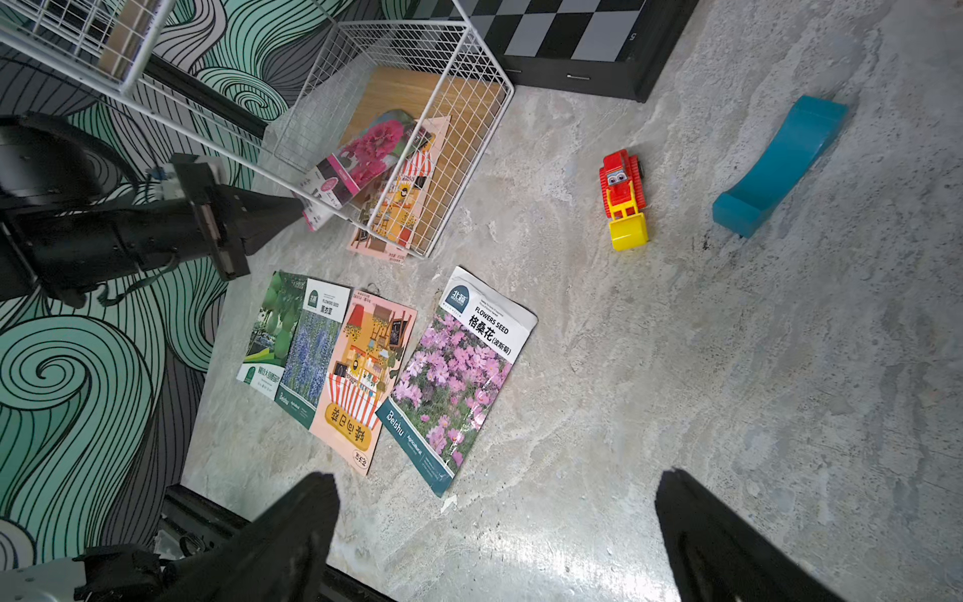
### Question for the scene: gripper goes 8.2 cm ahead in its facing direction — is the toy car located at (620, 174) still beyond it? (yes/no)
yes

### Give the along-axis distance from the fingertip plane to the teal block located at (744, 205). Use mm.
~146 mm

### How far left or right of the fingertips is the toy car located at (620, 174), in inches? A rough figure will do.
right 4 in

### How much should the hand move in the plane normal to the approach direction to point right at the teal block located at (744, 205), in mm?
right 156 mm and up 43 mm

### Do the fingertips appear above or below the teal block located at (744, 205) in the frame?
below

